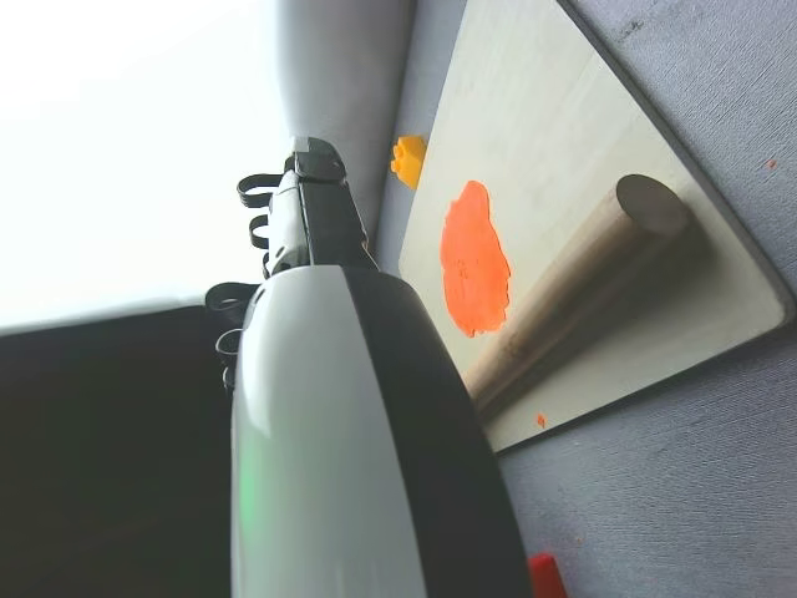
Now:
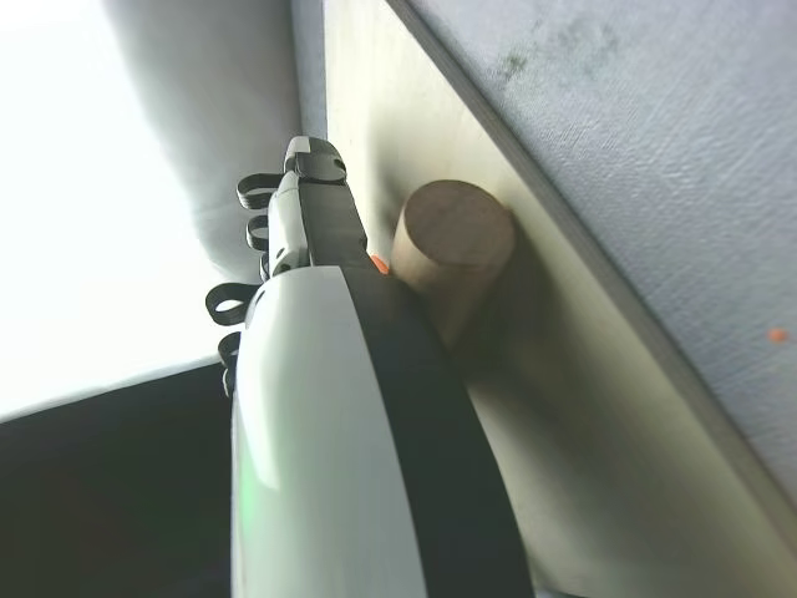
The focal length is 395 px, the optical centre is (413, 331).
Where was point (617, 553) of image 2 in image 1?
[662, 344]
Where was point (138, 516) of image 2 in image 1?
[186, 427]
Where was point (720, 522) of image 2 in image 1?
[735, 282]
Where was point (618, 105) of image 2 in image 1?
[699, 48]
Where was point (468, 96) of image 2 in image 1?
[597, 45]
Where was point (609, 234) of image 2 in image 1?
[683, 126]
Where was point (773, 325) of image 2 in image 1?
[771, 158]
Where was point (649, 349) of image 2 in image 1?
[702, 185]
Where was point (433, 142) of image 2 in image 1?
[561, 78]
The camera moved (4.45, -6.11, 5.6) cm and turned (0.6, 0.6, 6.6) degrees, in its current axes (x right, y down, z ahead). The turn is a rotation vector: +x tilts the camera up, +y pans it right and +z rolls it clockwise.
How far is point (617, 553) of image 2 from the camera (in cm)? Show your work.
In image 1: (662, 344)
Lens distortion: small
With the camera's turn undone = (662, 344) rotated by (-0.6, -0.6, -6.6) degrees = (656, 320)
Disparity in y = 320 - 553 = -233 px
Pixels from centre = 320 - 331 = -11 px
Depth = (focal length * move down - pixels from centre * move ahead) / disparity = (395 * (-6.11) - (-11) * 5.6) / (-233) = (-2413.45 - (-61.6)) / (-233) = -2351.85 / (-233) = 10.1 cm
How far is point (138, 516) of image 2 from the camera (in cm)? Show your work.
In image 1: (186, 427)
Lens distortion: too large to triangulate
Depth: about 50.3 cm
